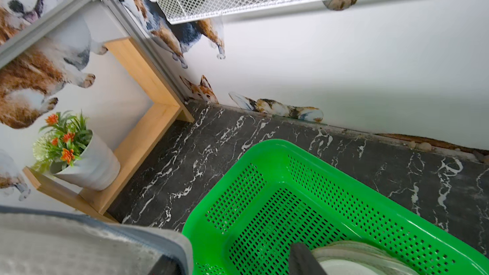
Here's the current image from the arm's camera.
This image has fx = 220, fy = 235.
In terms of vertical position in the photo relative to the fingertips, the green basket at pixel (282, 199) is further up.
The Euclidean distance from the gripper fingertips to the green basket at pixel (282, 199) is 38.1 cm.
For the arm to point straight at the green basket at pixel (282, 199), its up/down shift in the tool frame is 23.9 cm down.
